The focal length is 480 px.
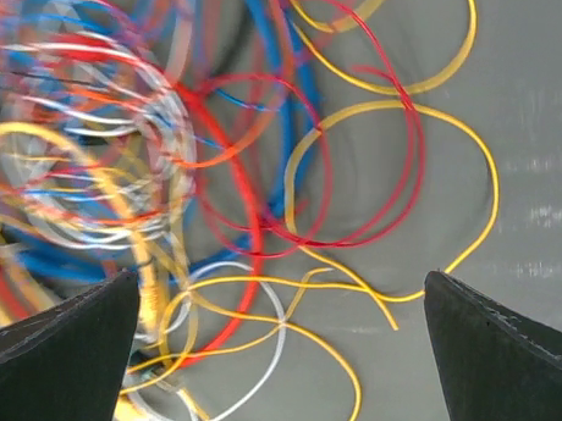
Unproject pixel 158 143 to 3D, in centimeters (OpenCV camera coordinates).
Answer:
(-7.2, -3.9, 28.3)

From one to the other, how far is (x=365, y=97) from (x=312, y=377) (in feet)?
0.543

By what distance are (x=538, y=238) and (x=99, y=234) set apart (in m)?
0.254

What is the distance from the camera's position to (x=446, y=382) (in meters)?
0.127

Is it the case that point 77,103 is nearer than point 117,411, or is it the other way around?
point 77,103

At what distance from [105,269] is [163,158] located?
84 millimetres

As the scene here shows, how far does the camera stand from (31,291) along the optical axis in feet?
1.084

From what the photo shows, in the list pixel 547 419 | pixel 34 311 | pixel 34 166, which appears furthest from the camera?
pixel 34 311

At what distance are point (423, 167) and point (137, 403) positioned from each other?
24.0 centimetres

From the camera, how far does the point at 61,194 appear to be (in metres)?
0.307

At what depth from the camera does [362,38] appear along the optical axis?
0.248 metres

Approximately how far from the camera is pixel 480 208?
244 millimetres

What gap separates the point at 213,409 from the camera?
1.009 ft

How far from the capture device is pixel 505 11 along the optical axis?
227mm

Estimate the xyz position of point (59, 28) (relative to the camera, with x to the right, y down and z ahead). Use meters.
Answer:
(-0.134, -0.110, 0.292)

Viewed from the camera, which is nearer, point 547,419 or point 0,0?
point 547,419

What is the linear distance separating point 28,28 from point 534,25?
28.8cm

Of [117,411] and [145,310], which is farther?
[117,411]

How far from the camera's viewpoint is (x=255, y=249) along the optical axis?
0.274 metres

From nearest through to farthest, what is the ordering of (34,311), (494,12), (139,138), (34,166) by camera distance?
1. (494,12)
2. (139,138)
3. (34,166)
4. (34,311)

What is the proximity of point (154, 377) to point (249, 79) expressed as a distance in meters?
0.198

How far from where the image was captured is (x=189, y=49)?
0.895ft

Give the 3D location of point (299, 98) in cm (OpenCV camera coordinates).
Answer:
(1.0, -6.1, 26.0)
